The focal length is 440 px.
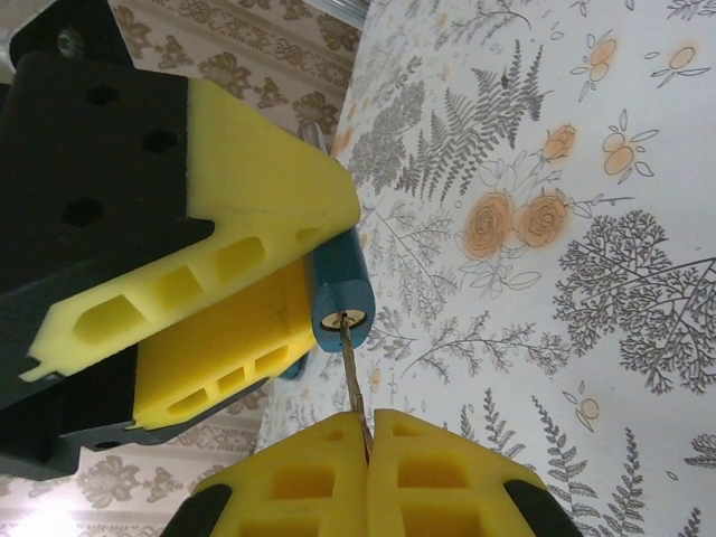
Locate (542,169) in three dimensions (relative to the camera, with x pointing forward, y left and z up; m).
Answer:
(0.221, -0.092, 0.050)

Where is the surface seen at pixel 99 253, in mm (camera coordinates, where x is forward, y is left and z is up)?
(61, 37, 2)

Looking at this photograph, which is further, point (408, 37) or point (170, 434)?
point (408, 37)

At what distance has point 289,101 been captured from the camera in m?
0.65

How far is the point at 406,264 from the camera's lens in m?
0.32

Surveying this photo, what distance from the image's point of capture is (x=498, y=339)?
8.62 inches

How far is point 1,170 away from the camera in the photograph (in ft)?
0.22

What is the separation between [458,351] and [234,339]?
0.16 metres

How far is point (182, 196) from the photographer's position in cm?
6.7

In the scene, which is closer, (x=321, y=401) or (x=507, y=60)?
(x=507, y=60)

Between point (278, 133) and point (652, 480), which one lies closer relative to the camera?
point (278, 133)

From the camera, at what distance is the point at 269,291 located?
120 mm

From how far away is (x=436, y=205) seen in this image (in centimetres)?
30.7

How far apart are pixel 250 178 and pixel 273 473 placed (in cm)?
4.9

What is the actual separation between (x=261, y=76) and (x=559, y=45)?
0.50m

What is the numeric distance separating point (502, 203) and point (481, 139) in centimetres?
5.7

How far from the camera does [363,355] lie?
0.35 meters

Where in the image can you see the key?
(351, 375)
